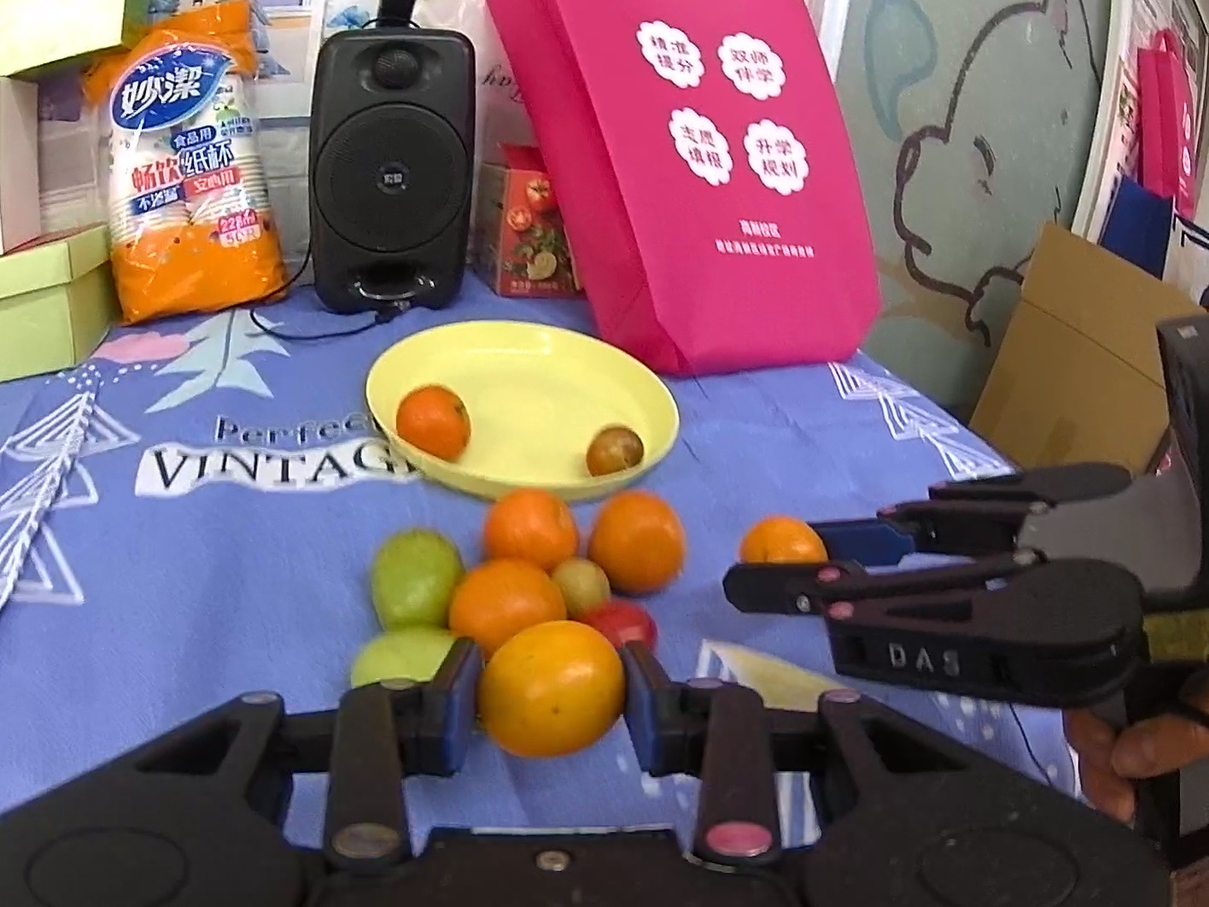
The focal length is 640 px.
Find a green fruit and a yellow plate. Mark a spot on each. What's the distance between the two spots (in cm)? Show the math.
Green fruit: pixel (414, 575), depth ≈ 22.7 cm
Yellow plate: pixel (537, 389), depth ≈ 41.3 cm
Offset in the image plane ≈ 10.8 cm
Depth offset = 41.3 − 22.7 = 18.6 cm
Total distance = √(offset in the image plane² + depth offset²) = √(10.8² + 18.6²) = 21.5 cm
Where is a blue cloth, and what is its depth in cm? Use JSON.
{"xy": [78, 558], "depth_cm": 23.2}
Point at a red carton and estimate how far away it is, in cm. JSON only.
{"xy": [523, 254], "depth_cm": 51.3}
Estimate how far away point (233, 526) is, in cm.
26.9
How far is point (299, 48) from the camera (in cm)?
43.0
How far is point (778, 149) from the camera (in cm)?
49.3
